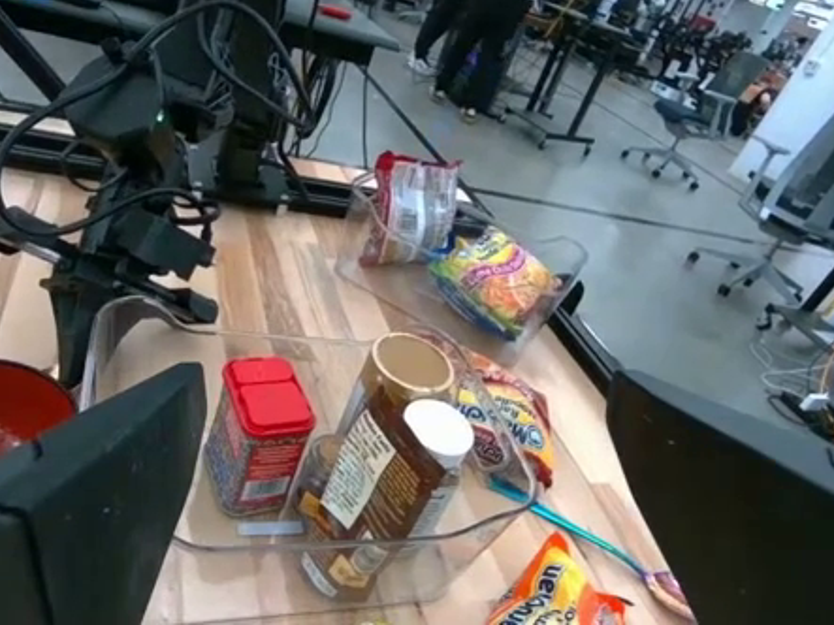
Prompt: If a gripper meant to grasp the rightmost of the white cap at (435, 420) or the red-lidded jar at (264, 424) in the image slipped onto the other one, which did it end up grasping?
Response: the red-lidded jar

Prompt: Cutting the photo along a vertical line between the white cap at (435, 420) and the red-lidded jar at (264, 424), which half, right or left, would the white cap at (435, 420) end up in?
Response: right

